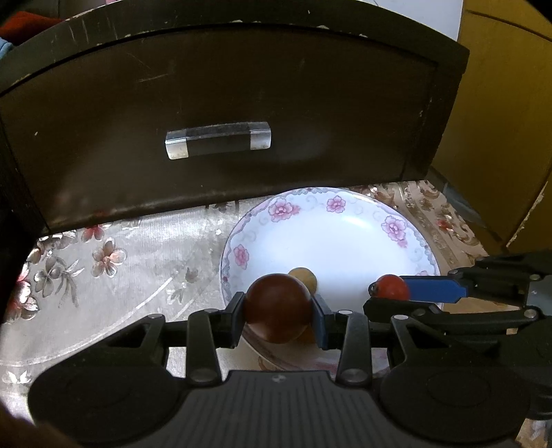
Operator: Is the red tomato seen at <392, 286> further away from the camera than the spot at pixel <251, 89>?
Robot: No.
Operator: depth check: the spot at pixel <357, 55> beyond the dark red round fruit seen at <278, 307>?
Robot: Yes.
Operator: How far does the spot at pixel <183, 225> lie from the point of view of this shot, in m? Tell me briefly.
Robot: I'd estimate 0.245 metres.
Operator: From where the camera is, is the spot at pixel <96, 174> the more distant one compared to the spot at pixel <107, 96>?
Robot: Yes.
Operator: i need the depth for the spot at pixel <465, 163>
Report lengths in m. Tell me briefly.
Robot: 0.617 metres from the camera.
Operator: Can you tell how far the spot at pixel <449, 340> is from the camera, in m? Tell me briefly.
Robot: Maybe 0.066 metres.
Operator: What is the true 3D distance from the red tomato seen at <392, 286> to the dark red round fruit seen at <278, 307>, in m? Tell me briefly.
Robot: Roughly 0.082 metres in a straight line.
